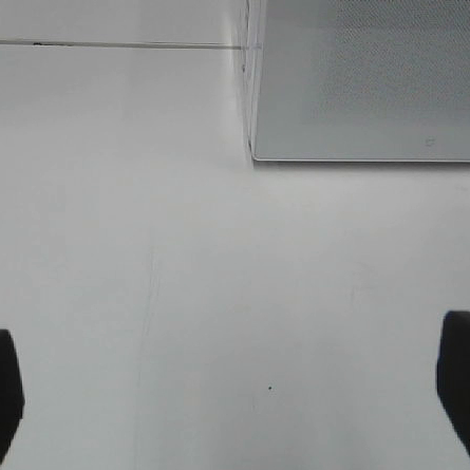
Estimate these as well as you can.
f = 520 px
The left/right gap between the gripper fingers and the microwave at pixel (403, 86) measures 13.4 cm right.
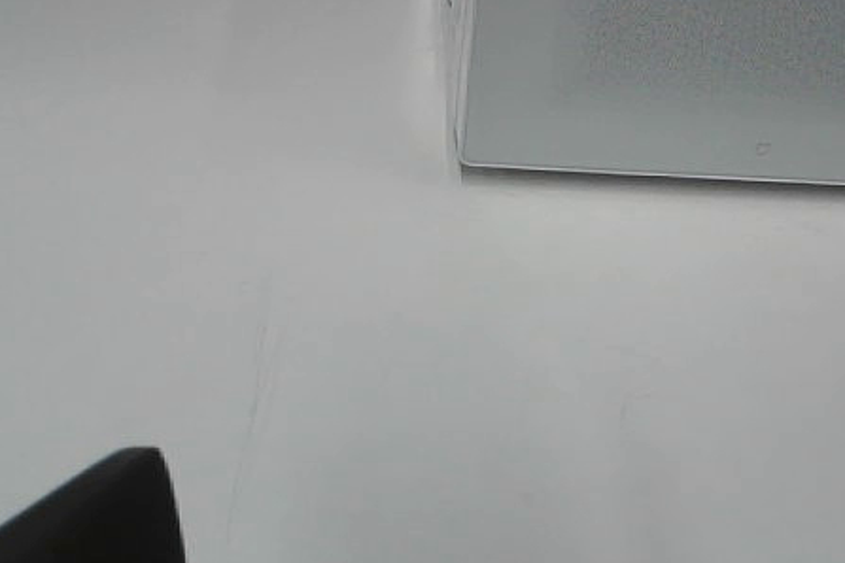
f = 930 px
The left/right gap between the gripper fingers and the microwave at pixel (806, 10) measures 11.1 cm right.
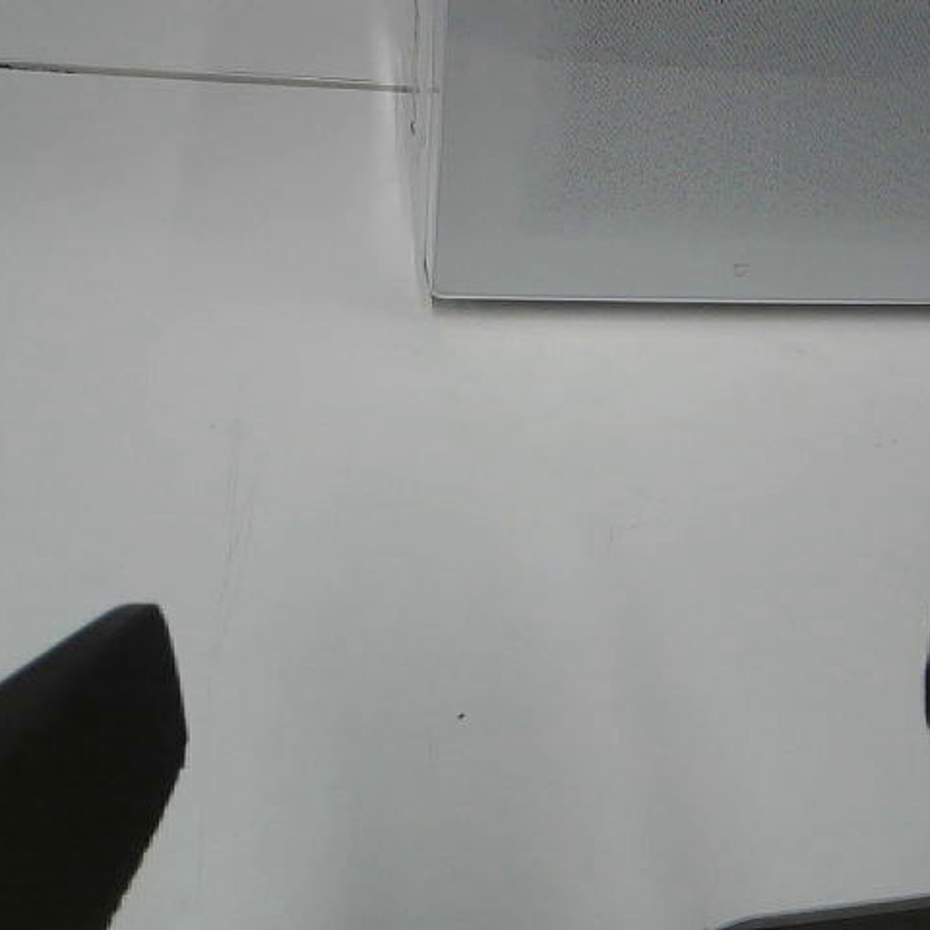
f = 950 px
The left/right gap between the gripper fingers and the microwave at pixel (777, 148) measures 11.1 cm right.
